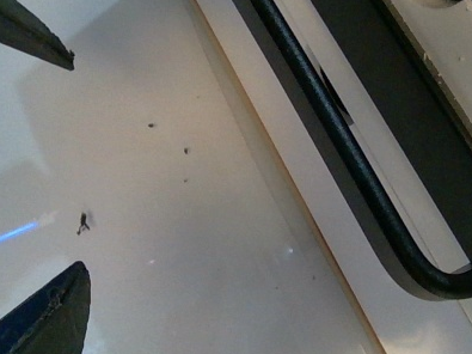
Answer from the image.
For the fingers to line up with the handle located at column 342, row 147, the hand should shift 0.7in to the right.
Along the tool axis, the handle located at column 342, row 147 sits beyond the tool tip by 1.7in.
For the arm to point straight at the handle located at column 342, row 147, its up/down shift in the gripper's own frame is 0.4in up.
